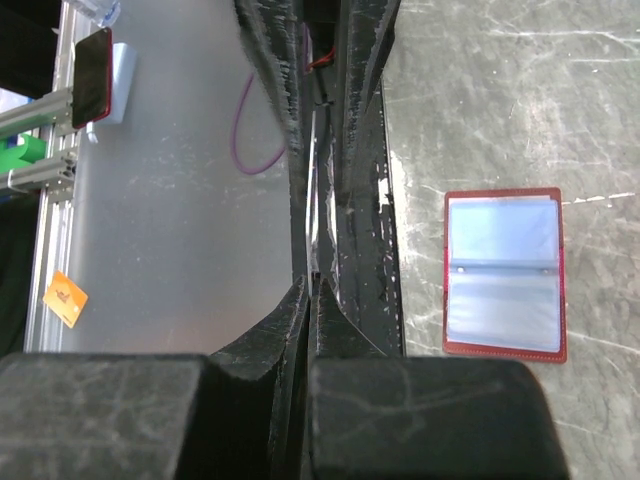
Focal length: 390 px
Which is more close to camera, the surface at (46, 27) or the surface at (554, 121)?
the surface at (554, 121)
Of the surface at (570, 311) and the surface at (363, 326), which lies nearer to the camera?
the surface at (570, 311)
For this image, is the camera closer to the surface at (585, 201) or not, when compared with the surface at (170, 222)?
yes
What's the distance from my viewpoint to the surface at (374, 26)?
110 millimeters
